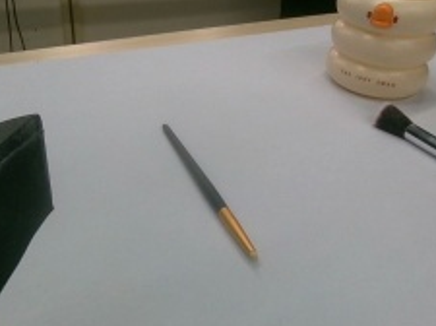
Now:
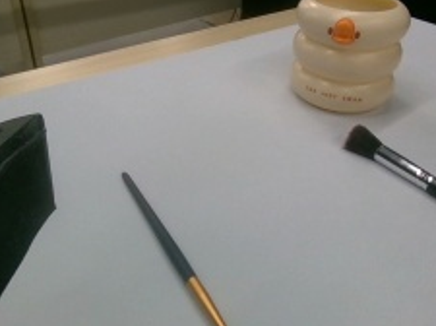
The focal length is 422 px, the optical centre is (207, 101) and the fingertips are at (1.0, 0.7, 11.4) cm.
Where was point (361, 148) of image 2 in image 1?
[392, 126]
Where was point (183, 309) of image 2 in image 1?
[213, 237]
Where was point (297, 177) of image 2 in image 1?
[327, 145]
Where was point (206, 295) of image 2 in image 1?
[236, 222]
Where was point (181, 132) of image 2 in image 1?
[218, 100]
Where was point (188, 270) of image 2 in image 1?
[220, 201]
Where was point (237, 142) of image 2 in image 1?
[271, 113]
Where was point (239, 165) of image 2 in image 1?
[272, 131]
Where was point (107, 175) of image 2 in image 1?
[147, 126]
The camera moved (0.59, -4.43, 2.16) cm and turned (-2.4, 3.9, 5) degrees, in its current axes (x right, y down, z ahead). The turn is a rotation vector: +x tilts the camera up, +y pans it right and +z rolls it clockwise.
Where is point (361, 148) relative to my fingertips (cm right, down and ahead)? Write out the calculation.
In image 1: (392, 126)
Lens distortion: small
With the camera's turn undone = (392, 126) rotated by (2.4, -3.9, -5) degrees = (359, 93)
Disparity in y = 93 − 148 = -55 px
Pixels from centre = 93 − 101 = -8 px
Depth = (focal length × move down − pixels from centre × move ahead) ÷ disparity = (422 × (-4.43) − (-8) × 2.16) ÷ (-55) = (-1869.46 − (-17.28)) ÷ (-55) = -1852.18 ÷ (-55) = 33.7 cm
Right of the camera = (x − centre x) × depth ÷ focal length = (361 − 207) × 33.7 ÷ 422 = 12.3 cm
Down from the camera = (y − centre y) × depth ÷ focal length = (148 − 101) × 33.7 ÷ 422 = 3.8 cm
Offset = (right, down, depth) − fingertips = (12.3, 3.8, 33.7) − (1.0, 0.7, 11.4) = (11.3, 3.1, 22.3) cm
Is that point where the fingertips would close? no
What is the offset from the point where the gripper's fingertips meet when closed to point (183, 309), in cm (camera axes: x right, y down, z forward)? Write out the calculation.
In image 1: (213, 237)
Lens distortion: small
With the camera's turn undone = (213, 237) rotated by (2.4, -3.9, -5) degrees = (195, 218)
Disparity in y = 218 − 309 = -91 px
Pixels from centre = 218 − 101 = 117 px
Depth = (focal length × move down − pixels from centre × move ahead) ÷ disparity = (422 × (-4.43) − 117 × 2.16) ÷ (-91) = (-1869.46 − 252.72) ÷ (-91) = -2122.18 ÷ (-91) = 23.3 cm
Right of the camera = (x − centre x) × depth ÷ focal length = (183 − 207) × 23.3 ÷ 422 = -1.3 cm
Down from the camera = (y − centre y) × depth ÷ focal length = (309 − 101) × 23.3 ÷ 422 = 11.5 cm
Offset = (right, down, depth) − fingertips = (-1.3, 11.5, 23.3) − (1.0, 0.7, 11.4) = (-2.3, 10.8, 11.9) cm
Is that point where the fingertips would close? no
